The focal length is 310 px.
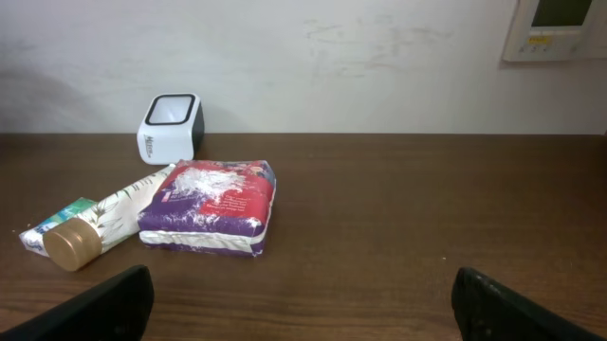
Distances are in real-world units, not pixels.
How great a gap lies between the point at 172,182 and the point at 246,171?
8.6cm

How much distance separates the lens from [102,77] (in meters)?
0.595

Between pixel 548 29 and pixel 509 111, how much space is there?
0.481ft

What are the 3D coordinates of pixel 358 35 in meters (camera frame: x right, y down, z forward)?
(0.102, -0.235, 0.537)

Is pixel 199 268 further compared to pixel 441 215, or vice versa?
pixel 441 215

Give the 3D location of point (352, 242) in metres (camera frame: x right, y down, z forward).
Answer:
(0.059, 0.085, 0.354)

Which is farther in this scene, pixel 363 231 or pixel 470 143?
pixel 470 143

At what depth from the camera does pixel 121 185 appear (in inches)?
18.45

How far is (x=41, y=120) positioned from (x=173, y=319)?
626 millimetres

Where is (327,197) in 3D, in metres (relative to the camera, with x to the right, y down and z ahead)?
(0.038, 0.040, 0.433)

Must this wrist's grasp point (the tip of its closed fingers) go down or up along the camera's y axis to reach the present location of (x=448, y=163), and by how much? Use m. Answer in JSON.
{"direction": "up", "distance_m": 0.045}

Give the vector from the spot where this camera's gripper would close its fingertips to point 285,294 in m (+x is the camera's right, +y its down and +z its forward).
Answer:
(-0.014, 0.085, 0.199)

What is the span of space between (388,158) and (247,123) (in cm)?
28.9

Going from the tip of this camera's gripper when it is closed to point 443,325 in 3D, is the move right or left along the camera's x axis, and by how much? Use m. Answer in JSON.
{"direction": "right", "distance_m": 0.123}

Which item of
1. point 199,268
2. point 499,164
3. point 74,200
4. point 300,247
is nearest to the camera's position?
point 199,268

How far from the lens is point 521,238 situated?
13.96 inches

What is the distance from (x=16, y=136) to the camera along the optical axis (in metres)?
0.639

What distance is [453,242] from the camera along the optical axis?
0.351 meters

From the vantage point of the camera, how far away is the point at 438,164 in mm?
511

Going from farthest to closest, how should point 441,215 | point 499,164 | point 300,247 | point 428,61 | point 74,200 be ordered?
point 428,61, point 499,164, point 74,200, point 441,215, point 300,247

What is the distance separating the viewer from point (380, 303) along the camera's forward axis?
0.283 metres

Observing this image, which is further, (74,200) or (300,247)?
(74,200)

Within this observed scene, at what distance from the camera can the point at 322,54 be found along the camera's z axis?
55.6 cm

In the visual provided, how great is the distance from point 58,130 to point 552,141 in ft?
3.312

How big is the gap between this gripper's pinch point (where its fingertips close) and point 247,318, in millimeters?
208

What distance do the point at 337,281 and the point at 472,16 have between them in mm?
492

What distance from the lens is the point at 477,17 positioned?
51.2 centimetres
